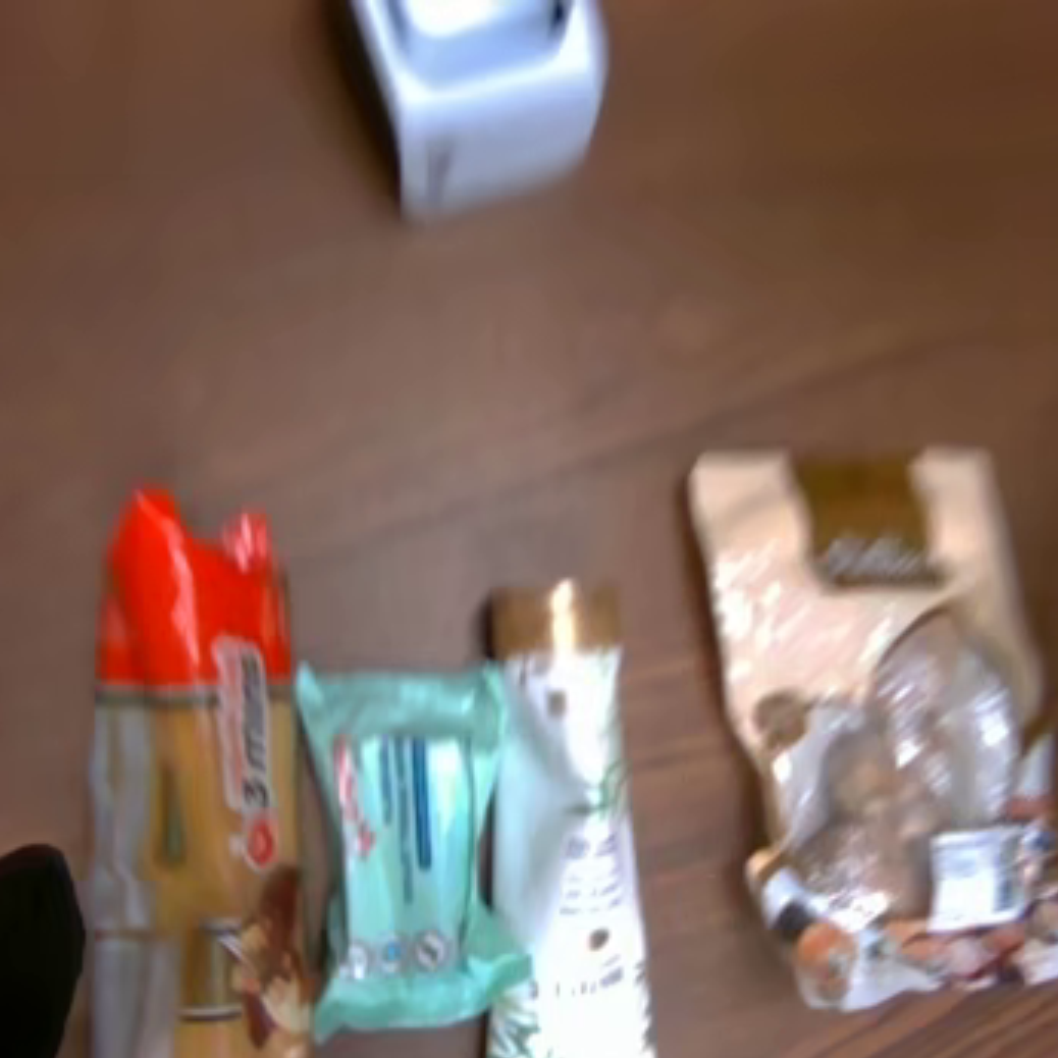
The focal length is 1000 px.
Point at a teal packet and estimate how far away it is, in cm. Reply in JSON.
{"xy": [405, 729], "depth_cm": 36.8}
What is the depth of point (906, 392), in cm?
47.3
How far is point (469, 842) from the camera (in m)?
0.356
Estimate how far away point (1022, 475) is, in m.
0.480
